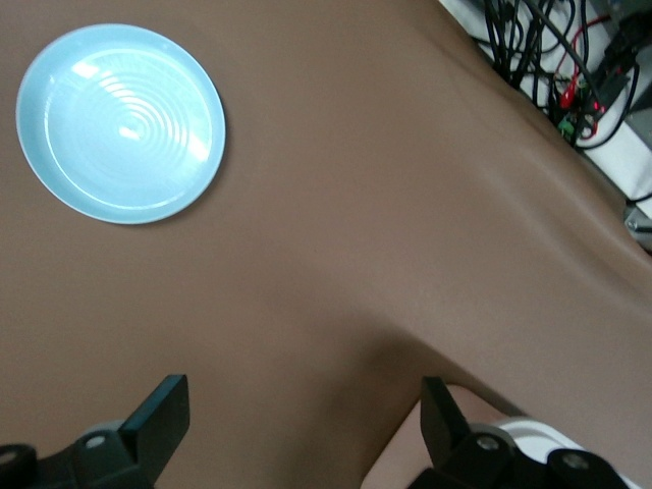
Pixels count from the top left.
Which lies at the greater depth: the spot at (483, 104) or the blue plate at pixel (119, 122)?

spot at (483, 104)

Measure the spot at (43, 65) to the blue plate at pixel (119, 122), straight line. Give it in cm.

7.6

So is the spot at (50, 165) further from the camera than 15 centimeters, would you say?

Yes.

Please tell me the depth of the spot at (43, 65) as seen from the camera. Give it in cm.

36.0

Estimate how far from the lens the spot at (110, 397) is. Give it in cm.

41.1

